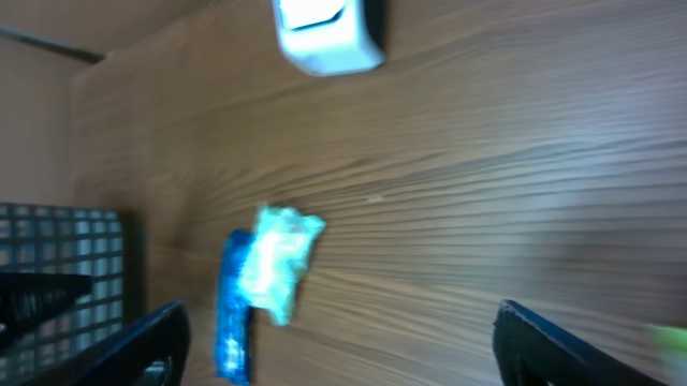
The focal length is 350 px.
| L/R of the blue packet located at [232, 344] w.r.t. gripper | left |
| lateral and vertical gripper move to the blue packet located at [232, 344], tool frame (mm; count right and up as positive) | -137, -284 |
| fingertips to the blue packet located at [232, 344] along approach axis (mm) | 243 |
